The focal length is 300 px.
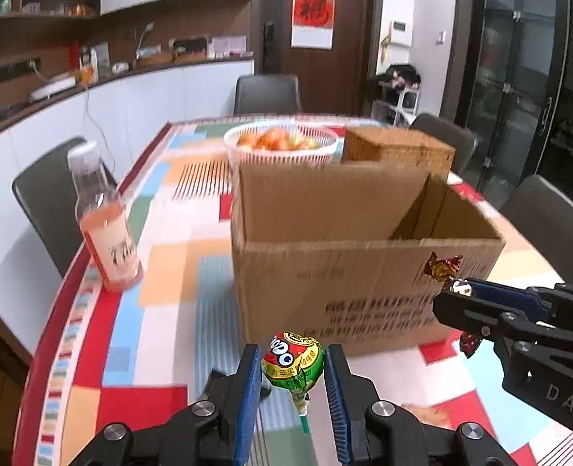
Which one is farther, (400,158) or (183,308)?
(400,158)

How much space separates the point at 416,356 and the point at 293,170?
243mm

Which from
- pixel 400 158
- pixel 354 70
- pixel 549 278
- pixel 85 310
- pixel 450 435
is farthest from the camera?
pixel 354 70

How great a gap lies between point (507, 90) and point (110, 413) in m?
2.050

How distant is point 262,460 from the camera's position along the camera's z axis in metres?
0.197

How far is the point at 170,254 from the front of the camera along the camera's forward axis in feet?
1.379

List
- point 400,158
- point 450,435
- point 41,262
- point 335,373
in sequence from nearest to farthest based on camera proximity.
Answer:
point 450,435 < point 335,373 < point 400,158 < point 41,262

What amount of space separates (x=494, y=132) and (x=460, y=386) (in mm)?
1781

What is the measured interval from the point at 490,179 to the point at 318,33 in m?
1.696

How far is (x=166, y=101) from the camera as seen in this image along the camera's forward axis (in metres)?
1.756

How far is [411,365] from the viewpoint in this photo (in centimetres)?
27.7

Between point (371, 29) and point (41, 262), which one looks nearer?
point (41, 262)

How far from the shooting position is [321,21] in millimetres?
1983

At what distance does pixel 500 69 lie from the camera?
4.096ft

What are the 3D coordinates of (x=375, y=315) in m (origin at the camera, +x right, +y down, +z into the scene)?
(0.077, 0.070, 0.244)

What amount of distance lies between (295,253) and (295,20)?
2471 millimetres

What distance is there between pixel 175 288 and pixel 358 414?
1.101ft

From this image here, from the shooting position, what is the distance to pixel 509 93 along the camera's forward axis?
1227 mm

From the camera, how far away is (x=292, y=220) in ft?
1.140

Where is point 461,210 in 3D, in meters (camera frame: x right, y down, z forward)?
(0.186, -0.030, 0.281)

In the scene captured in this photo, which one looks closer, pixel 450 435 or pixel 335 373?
pixel 450 435

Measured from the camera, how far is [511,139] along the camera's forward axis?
1301 millimetres

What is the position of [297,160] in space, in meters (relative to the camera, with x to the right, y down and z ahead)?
(0.020, -0.143, 0.574)
